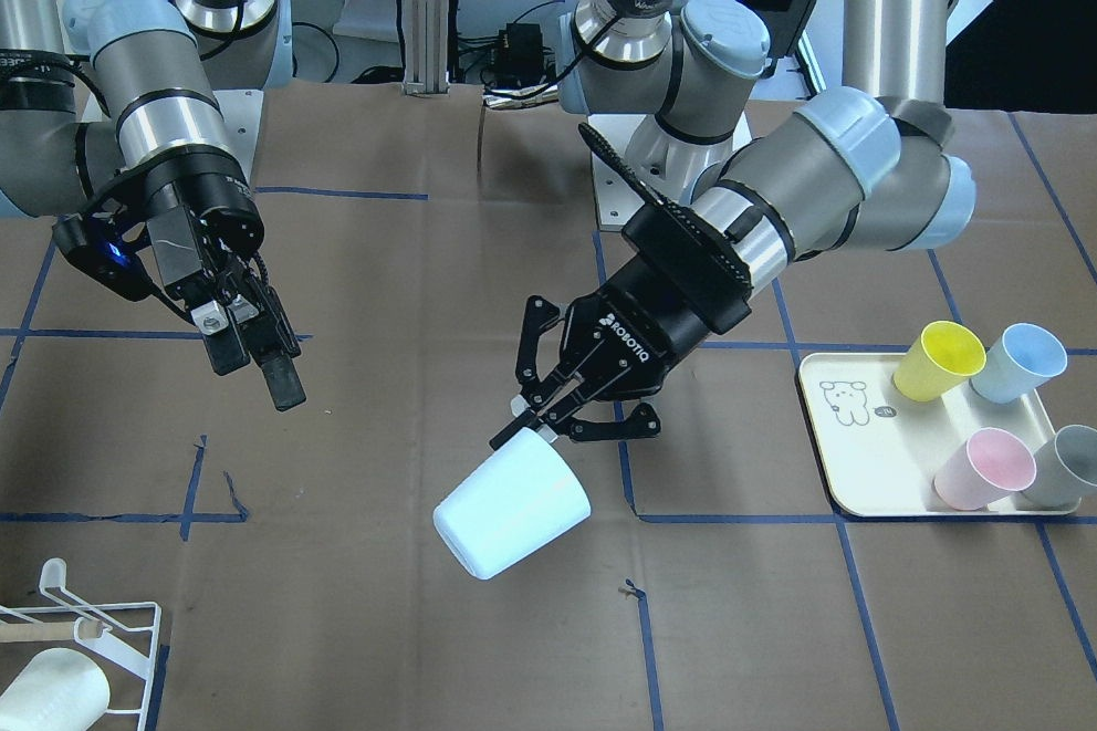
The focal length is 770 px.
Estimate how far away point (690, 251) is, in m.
0.441
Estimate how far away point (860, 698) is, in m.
0.777
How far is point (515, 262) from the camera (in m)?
1.040
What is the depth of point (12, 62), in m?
0.606
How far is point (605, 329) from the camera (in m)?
0.518
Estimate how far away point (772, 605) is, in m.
0.827
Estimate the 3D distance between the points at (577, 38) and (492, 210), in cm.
25.5
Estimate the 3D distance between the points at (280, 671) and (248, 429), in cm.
28.1
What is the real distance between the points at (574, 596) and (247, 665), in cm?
34.0
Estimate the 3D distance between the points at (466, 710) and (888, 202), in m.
0.586
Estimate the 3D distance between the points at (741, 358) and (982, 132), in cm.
64.0
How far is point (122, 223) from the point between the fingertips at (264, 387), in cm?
16.7
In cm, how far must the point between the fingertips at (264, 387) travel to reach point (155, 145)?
18.3
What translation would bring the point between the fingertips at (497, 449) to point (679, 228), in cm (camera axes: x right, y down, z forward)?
10.3, -13.2, -8.3
